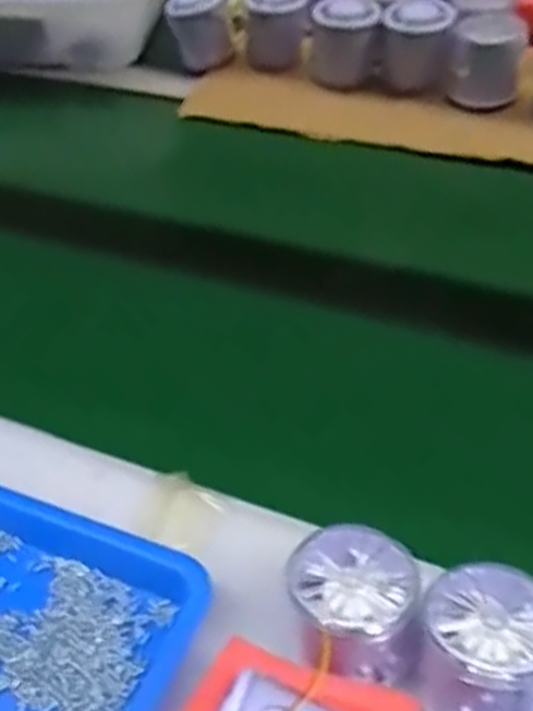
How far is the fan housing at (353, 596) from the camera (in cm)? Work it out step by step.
Endpoints: (354, 525), (354, 679)
Real size ≈ 7.0 cm
Apparent size = 679 − 525 = 154 px
Focal length ≈ 860 px
Depth = focal length × real size / apparent size = 860 × 7.0 / 154 = 39.1 cm
